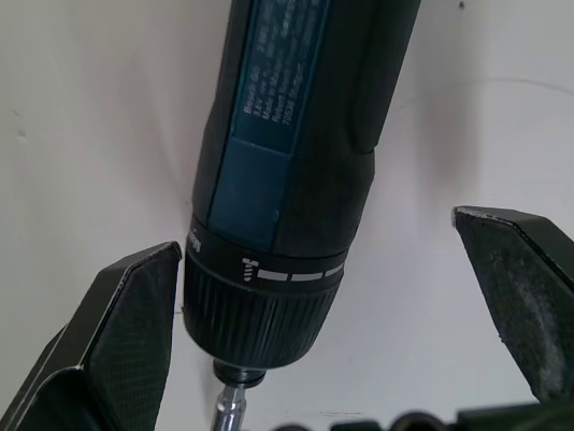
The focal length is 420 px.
Point [229, 406] has a depth from the camera of 12 cm.
Along the camera's viewing axis, point [133, 104] is 11 cm out.
Measured point to point, point [573, 288] and point [229, 406] are 9 cm apart.
In the real scene, point [173, 71] and point [494, 309] are separated by 9 cm, point to point.
Point [171, 271] sits 11 cm from the camera.
As the crow flies, point [132, 77] to point [171, 271] is 5 cm.
Relative to the camera, point [173, 71] sits at a depth of 11 cm.
